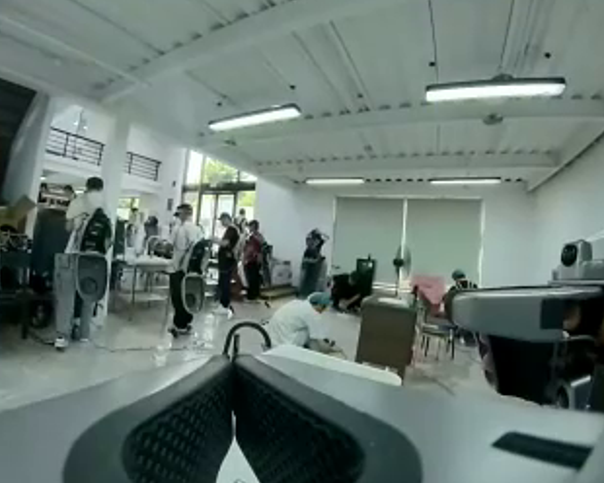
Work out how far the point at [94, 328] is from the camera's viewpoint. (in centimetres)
Around 262.1 cm.

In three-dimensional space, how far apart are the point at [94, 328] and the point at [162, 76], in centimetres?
About 276.6 cm apart.

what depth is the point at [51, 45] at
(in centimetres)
Its depth is about 175.4 cm.

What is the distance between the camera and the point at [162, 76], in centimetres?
231.7 cm from the camera.

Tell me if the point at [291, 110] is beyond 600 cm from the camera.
no

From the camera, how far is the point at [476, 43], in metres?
Somewhere near 2.043 m.

